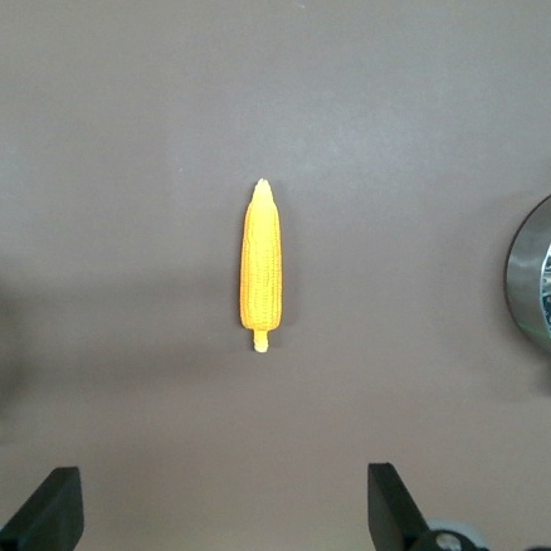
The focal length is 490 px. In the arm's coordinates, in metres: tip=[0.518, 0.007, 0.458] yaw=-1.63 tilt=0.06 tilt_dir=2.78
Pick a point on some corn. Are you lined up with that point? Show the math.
Corn: pixel (259, 294)
Spot straight below the gripper: (252, 282)
Gap right in the image ≈ 0.009 m
Gap up in the image ≈ -0.015 m
Image right, in the arm's axes = (cos(yaw), sin(yaw)) = (cos(-1.63), sin(-1.63)) = (-0.059, -0.998)
Image up, in the arm's axes = (-sin(yaw), cos(yaw)) = (0.998, -0.059)
Move = gap right · image right + gap up · image up = 0.009 · (-0.059, -0.998) + (-0.015) · (0.998, -0.059) = (-0.016, -0.008) m
Goal = tip + move = (0.518, 0.007) + (-0.016, -0.008) = (0.502, -0.001) m
Distance to move = √((-0.016)² + (-0.008)²) = 0.018 m
Lined up (within 0.02 m)? 0.018 < 0.02, so yes
